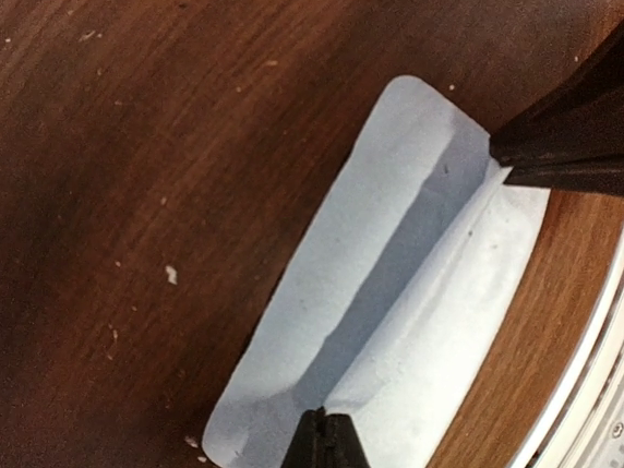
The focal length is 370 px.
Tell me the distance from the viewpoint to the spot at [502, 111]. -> 11.8 cm.
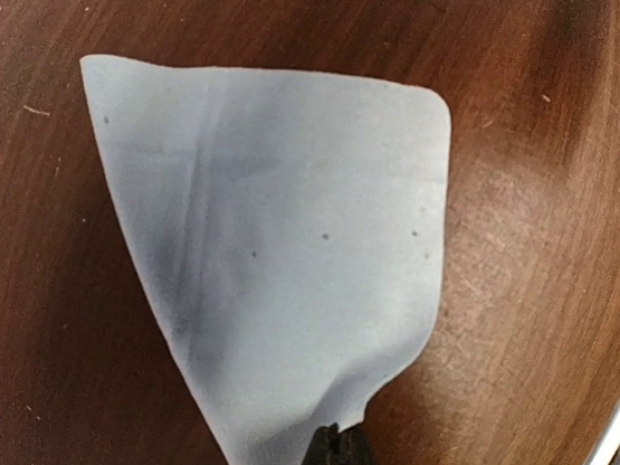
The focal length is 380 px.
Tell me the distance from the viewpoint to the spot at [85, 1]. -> 11.8 cm.
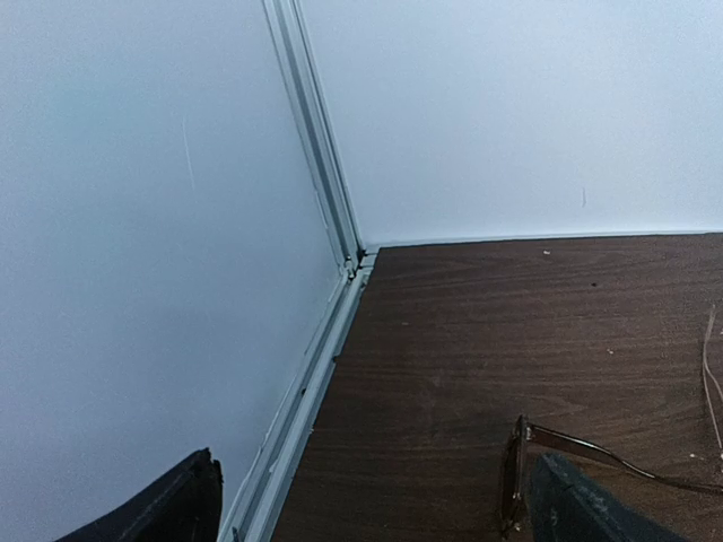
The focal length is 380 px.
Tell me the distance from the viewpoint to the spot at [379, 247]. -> 51.4 cm.
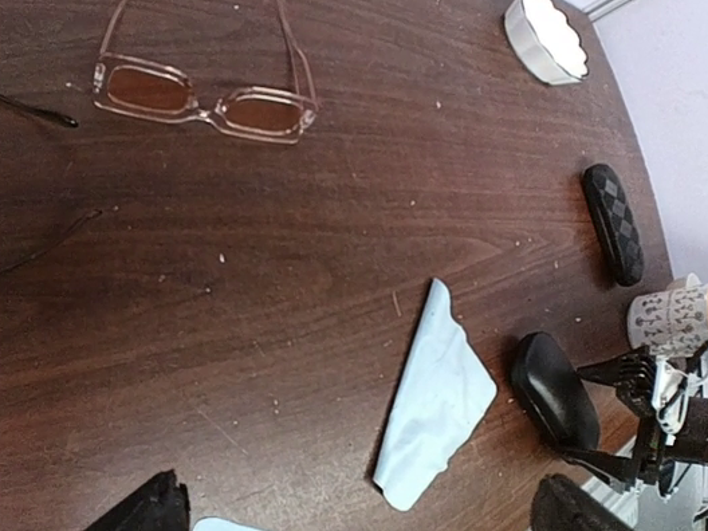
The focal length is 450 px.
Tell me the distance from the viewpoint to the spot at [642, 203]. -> 62.5 cm.
